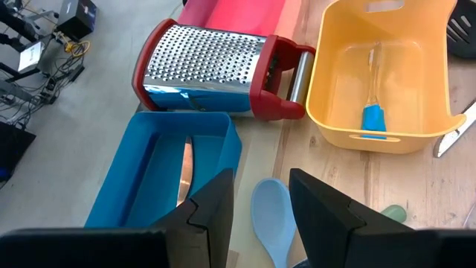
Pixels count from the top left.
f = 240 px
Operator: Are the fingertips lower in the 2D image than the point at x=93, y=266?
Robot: no
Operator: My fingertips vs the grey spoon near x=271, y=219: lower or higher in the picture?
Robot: higher
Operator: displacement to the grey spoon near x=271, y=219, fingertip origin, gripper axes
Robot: 2.9 cm right; 14.3 cm down; 14.9 cm forward
